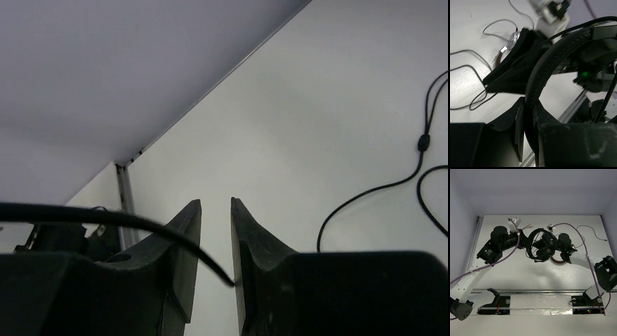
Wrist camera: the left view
Query: Please identify which of the point at <358, 62> and the point at <309, 33> is nearest the camera. Reply in plain English.
Result: The point at <358, 62> is the nearer one.
Query: What's nearer the camera in this picture, the point at <120, 242> or the point at <359, 84>? Reply in plain English.
Result: It looks like the point at <359, 84> is nearer.
Query: Which has more distance from the camera: the point at <201, 78> or the point at <140, 42>? Reply in plain English.
Result: The point at <201, 78> lies farther out.
Query: Work out how far the point at <140, 42> is from the point at <309, 33>. Measure in centimeters. No need to be exact. Reply in plain English.
Result: About 34 cm, straight-line.
